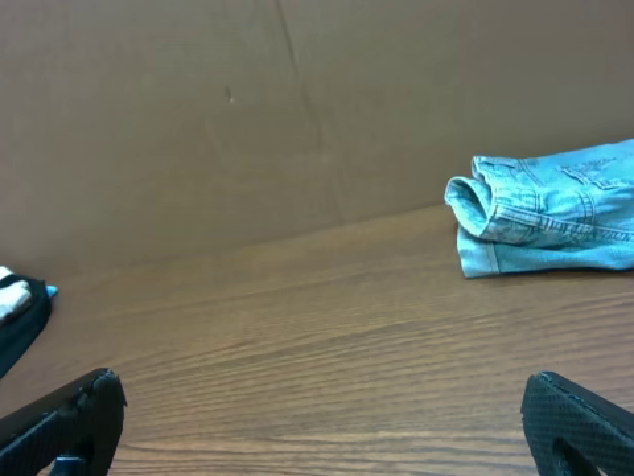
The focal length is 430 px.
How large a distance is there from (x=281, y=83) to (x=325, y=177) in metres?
0.142

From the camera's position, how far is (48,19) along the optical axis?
0.560 m

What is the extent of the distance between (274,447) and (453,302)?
211 millimetres

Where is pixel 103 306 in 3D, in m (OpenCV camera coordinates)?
(-0.320, 0.102, 0.645)

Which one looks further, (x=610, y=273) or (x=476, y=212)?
(x=476, y=212)

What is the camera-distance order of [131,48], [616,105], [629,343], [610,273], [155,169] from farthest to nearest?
[155,169], [131,48], [616,105], [610,273], [629,343]

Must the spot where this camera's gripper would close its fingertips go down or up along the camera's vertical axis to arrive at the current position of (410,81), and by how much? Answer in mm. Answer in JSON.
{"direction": "up", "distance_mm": 231}

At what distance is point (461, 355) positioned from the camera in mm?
350

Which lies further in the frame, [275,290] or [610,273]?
[275,290]

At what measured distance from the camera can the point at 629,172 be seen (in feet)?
1.376

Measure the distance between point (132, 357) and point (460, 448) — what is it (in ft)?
1.226

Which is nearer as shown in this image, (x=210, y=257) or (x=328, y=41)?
(x=328, y=41)

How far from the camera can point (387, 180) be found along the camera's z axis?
60.7 cm

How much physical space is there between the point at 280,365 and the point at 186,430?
0.317 ft

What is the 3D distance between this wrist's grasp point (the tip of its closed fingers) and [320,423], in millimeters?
260

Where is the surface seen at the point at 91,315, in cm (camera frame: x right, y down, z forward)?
(-33.0, 11.3, 62.9)

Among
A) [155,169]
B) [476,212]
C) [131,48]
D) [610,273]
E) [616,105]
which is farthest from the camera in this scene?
[155,169]

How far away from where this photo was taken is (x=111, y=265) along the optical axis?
2.520ft

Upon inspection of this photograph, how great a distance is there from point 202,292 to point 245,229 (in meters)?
0.137

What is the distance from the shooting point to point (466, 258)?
428 millimetres

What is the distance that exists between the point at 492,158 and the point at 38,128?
65.0cm

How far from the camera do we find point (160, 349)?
49.0 cm

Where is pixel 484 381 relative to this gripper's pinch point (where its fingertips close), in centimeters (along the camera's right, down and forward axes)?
(12.5, 7.3, 22.5)

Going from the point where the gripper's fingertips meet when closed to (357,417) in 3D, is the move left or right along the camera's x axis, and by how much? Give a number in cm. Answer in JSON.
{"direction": "right", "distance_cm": 3.0}

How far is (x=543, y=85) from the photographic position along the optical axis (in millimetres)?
514

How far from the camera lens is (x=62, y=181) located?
27.22 inches

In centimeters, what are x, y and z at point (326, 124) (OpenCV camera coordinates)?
(1.3, -15.2, 57.9)
